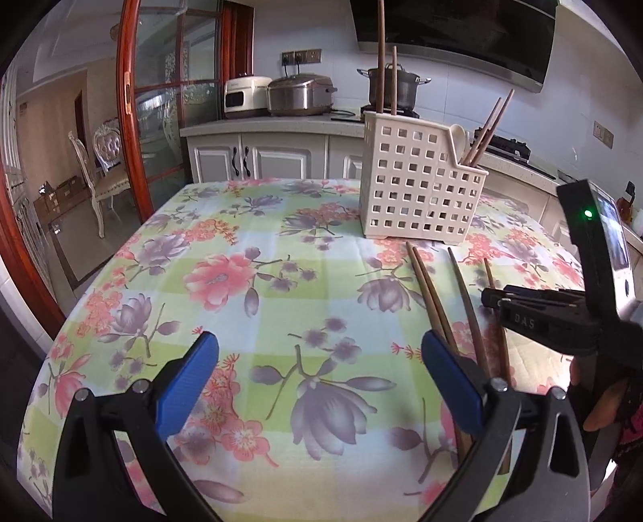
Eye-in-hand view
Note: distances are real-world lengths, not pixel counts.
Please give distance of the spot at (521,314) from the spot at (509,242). 0.274 metres
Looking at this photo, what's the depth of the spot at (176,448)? 0.103 metres
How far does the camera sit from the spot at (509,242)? 0.320 metres
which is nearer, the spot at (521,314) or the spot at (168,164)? the spot at (521,314)
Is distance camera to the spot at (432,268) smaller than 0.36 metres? yes
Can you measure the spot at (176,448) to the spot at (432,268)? 0.288 metres
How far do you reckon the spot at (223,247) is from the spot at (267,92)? 1.022 metres
